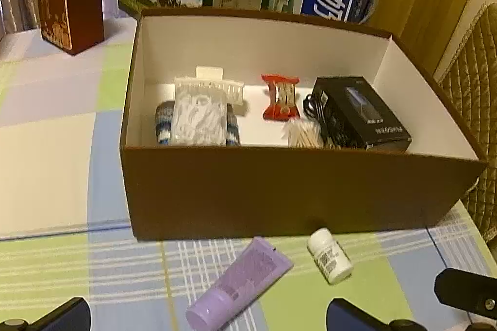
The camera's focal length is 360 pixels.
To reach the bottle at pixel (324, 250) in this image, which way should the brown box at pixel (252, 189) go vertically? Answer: down
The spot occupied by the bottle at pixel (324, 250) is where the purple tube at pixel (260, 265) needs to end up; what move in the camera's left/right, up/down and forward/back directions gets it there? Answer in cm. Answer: 6.0 centimeters to the right, 1.2 centimeters up, 0.4 centimeters forward
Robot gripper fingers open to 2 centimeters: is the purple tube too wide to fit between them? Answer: yes
